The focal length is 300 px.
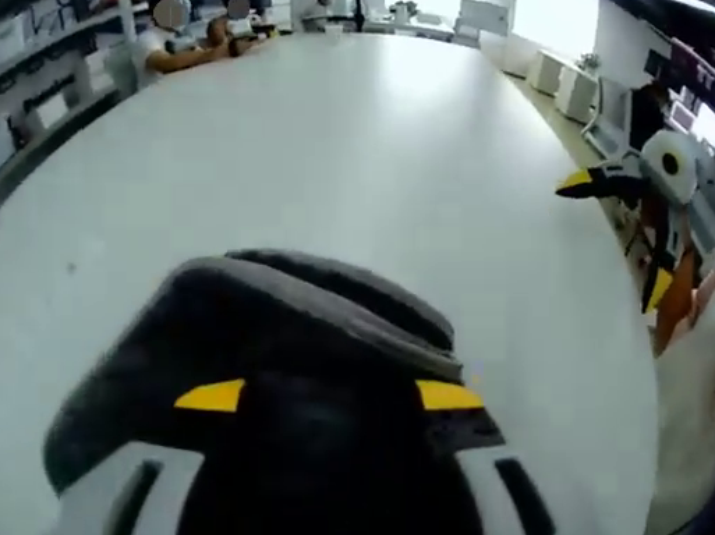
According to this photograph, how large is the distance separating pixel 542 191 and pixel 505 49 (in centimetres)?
580.1

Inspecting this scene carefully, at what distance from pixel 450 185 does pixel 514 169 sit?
0.398ft

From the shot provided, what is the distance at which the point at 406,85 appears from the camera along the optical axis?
53.9 cm

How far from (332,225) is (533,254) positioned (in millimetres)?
190

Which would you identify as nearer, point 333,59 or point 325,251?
point 325,251

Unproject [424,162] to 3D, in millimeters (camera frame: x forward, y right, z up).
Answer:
(326, 81, 124)

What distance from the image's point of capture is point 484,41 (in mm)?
3759

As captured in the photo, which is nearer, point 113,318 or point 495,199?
point 113,318

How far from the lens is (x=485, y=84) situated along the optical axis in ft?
2.05

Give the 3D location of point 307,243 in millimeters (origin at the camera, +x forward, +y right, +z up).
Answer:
(239, -41, 20)

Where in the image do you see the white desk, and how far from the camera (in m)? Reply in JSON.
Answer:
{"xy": [364, 152], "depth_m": 0.336}

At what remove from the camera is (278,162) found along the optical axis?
318 millimetres

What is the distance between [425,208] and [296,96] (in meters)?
0.37

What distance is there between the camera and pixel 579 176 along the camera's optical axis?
0.785ft

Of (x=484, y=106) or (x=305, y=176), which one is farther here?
(x=484, y=106)

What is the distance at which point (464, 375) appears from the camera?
171 millimetres

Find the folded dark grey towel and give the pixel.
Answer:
(280, 333)

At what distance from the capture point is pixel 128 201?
27.3cm

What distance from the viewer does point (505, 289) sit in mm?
215
